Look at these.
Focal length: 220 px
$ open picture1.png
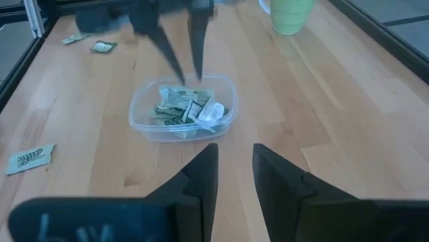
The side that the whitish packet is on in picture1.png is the left.
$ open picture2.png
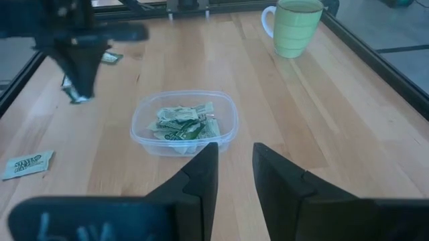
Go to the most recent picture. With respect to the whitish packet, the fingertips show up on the right side of the frame.
